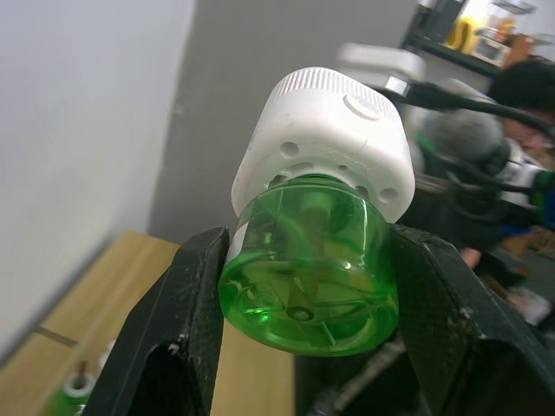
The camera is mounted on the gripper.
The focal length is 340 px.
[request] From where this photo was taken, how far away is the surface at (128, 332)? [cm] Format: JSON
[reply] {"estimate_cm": 6.1}
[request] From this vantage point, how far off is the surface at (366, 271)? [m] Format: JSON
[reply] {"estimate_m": 0.075}
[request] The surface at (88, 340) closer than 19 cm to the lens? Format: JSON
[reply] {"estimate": false}
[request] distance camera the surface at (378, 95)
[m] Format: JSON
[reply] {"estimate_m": 0.118}
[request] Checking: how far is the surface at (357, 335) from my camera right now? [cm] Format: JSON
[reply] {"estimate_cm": 8.7}
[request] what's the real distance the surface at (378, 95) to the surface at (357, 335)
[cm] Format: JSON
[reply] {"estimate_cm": 7.9}
